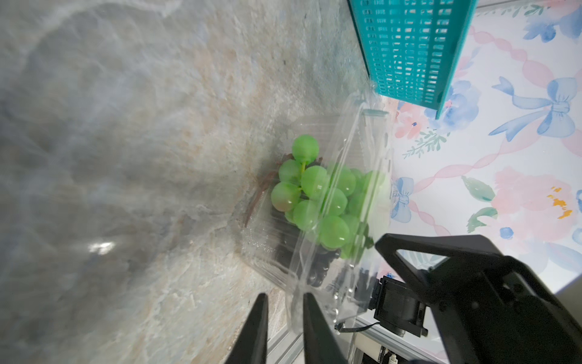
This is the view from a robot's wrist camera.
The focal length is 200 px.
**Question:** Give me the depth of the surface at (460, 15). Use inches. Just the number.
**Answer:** 6.5

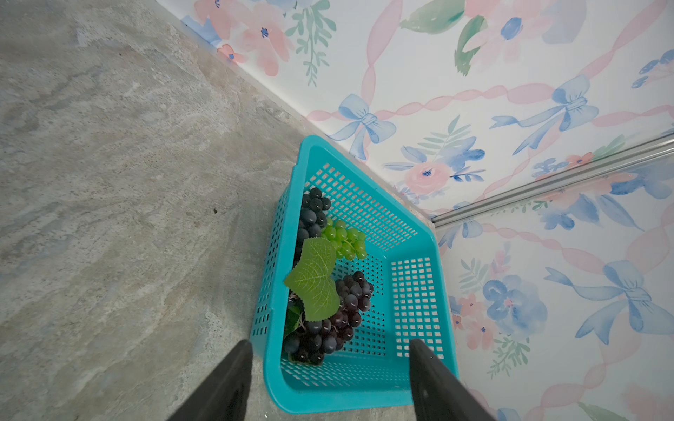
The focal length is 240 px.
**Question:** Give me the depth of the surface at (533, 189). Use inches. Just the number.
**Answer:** 26.1

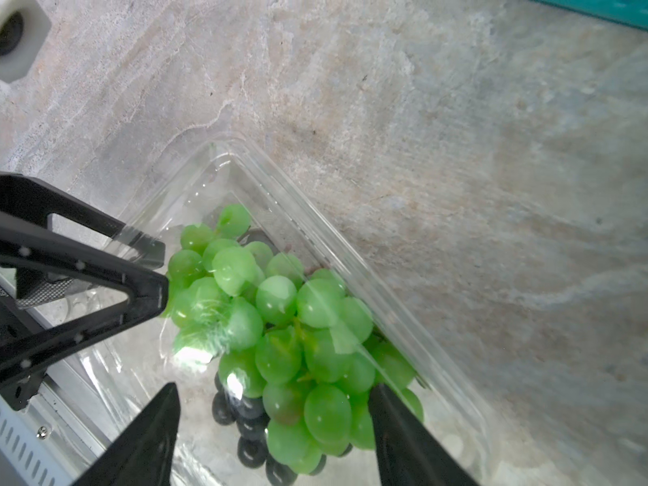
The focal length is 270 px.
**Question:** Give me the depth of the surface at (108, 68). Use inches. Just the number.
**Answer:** 9.0

